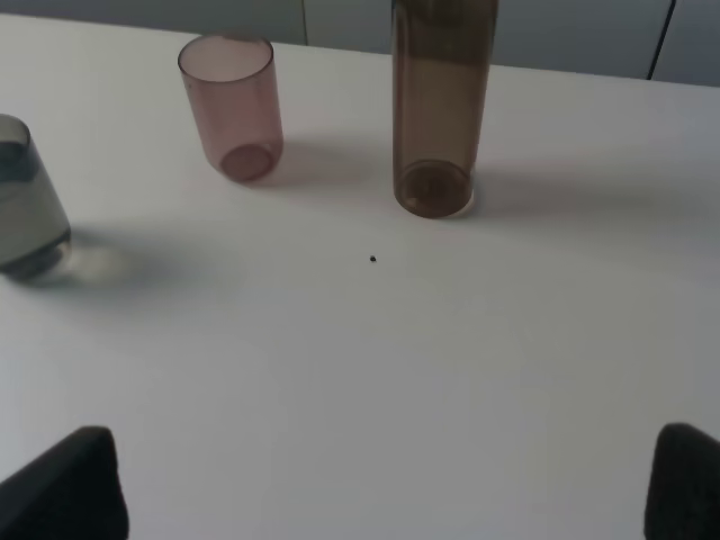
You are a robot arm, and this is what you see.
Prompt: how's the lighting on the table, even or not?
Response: It's uneven and fairly dim, with soft shadows falling to the right of the containers.

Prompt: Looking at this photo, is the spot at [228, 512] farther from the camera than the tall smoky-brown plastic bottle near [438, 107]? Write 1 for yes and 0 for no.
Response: 0

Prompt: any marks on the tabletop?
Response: Yes, there's a tiny dark speck on the otherwise plain white surface.

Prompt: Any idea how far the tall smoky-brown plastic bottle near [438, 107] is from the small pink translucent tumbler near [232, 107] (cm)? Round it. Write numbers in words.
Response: Fifteen centimetres

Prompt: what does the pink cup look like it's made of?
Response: It looks like translucent plastic or glass.

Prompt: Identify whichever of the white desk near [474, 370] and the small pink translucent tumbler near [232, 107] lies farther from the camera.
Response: The small pink translucent tumbler

